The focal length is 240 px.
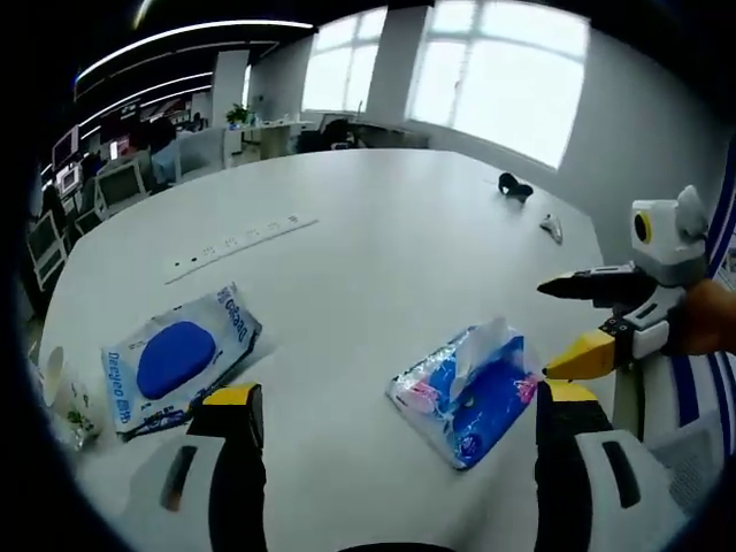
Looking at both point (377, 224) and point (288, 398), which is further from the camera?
point (377, 224)

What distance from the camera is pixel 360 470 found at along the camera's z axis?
0.15 meters

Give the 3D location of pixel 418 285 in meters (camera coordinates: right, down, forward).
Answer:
(0.036, 0.003, 0.329)

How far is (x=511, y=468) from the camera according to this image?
0.500 ft

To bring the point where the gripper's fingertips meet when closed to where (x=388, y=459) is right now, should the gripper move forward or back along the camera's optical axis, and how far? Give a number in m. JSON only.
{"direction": "forward", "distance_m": 0.033}

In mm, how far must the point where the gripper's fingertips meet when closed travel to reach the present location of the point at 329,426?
95

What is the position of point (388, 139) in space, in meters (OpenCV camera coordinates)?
(-0.036, -1.422, 2.108)

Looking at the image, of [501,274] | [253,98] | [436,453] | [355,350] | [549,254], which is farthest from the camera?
[253,98]

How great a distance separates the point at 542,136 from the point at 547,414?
7.786 feet

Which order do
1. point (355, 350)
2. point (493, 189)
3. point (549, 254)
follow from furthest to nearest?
point (493, 189) → point (549, 254) → point (355, 350)

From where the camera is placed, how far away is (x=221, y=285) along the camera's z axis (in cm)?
26.4

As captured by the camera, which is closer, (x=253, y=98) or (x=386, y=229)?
(x=386, y=229)

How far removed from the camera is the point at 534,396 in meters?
0.21

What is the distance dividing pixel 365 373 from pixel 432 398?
0.228 feet

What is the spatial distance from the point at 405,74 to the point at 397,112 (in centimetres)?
50.7

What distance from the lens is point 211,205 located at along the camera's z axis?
1.422ft

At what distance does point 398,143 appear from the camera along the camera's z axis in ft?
6.66

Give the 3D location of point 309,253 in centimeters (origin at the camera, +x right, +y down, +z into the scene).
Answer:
(-12.1, -4.5, 34.6)

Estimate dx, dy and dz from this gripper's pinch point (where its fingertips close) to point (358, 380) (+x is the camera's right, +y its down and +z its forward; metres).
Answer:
(-0.028, 0.038, 0.086)

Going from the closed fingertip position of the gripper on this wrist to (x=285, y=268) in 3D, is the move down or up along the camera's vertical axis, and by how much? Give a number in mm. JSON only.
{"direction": "up", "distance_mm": 71}

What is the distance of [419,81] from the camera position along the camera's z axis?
79.02 inches

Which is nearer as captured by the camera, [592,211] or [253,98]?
[592,211]

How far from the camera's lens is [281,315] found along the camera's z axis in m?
0.25

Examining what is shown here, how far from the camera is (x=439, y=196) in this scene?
0.65m

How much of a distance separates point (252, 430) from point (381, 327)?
202 mm

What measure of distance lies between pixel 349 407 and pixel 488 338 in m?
0.14

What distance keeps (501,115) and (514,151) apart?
379 mm
